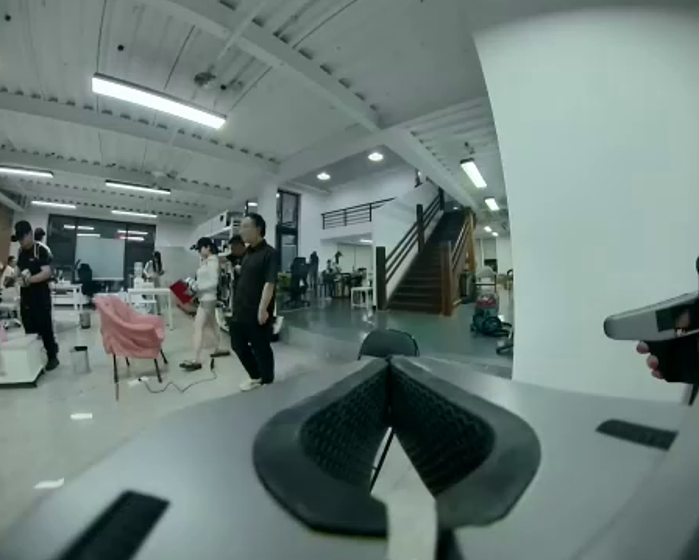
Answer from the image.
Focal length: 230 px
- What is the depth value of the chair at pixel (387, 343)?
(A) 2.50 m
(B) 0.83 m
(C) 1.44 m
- C
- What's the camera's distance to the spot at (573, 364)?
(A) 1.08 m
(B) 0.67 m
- B
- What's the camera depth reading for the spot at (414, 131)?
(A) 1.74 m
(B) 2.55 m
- B
